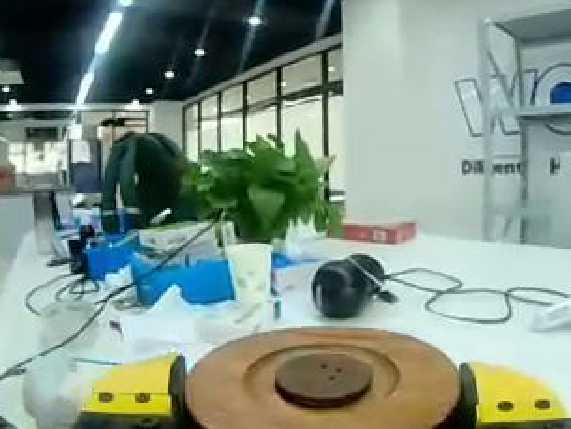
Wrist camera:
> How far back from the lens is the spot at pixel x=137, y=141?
about 1.090 m
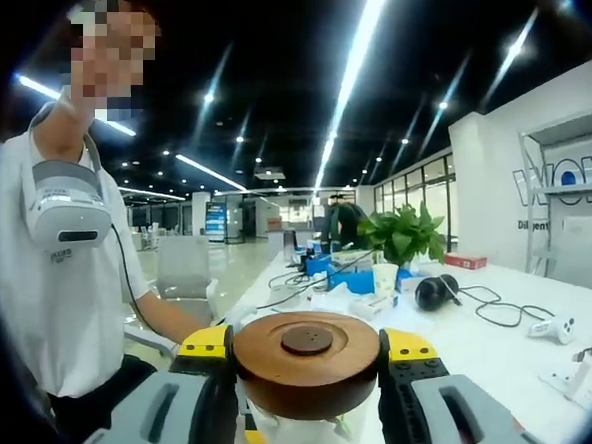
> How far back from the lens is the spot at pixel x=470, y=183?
about 2.214 m
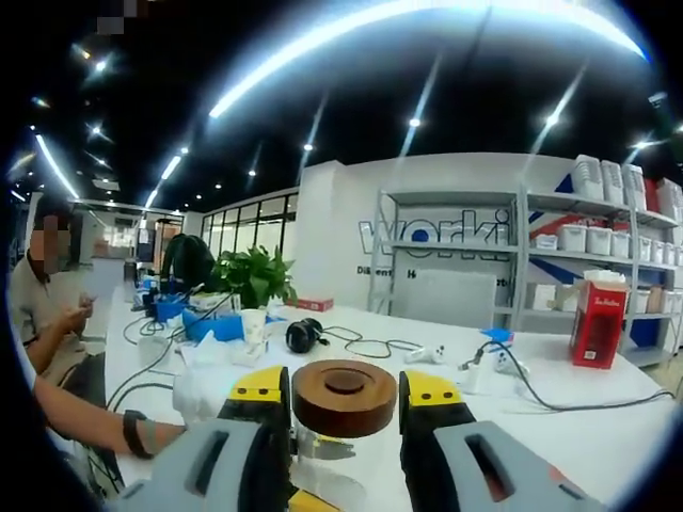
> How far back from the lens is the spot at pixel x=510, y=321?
about 1.604 m
